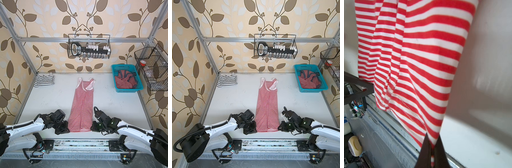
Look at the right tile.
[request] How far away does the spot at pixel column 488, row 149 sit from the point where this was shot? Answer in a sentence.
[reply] The z-distance from the camera to the spot at pixel column 488, row 149 is 10.0 centimeters.
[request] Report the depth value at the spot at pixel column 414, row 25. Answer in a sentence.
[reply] The spot at pixel column 414, row 25 has a depth from the camera of 8.8 centimeters.
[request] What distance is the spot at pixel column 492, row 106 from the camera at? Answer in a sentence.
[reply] Judging by eye, the spot at pixel column 492, row 106 is 8.7 centimeters from the camera.
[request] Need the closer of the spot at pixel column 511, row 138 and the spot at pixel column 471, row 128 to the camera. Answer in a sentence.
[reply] The spot at pixel column 511, row 138 and the spot at pixel column 471, row 128 differ in depth, and the closer of them is the spot at pixel column 511, row 138.
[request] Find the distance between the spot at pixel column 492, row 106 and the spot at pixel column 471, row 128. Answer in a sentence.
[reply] As the crow flies, the spot at pixel column 492, row 106 to the spot at pixel column 471, row 128 is 3.5 centimeters.
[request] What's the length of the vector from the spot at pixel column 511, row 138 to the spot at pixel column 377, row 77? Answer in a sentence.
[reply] The real-world distance between the spot at pixel column 511, row 138 and the spot at pixel column 377, row 77 is approximately 20.0 centimeters.
